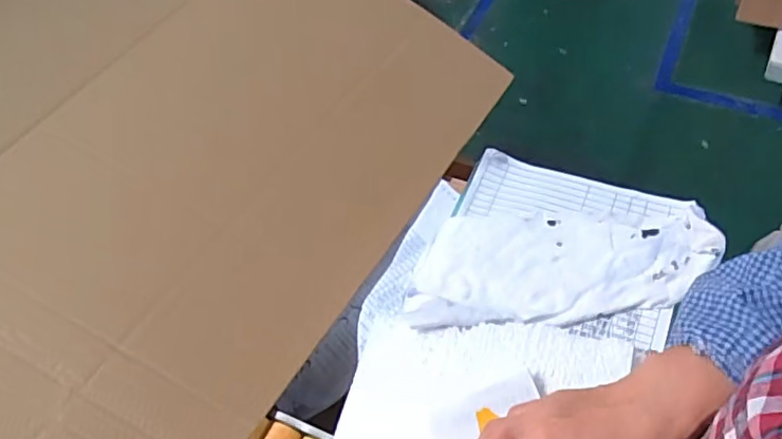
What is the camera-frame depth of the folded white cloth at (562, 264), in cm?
52.8
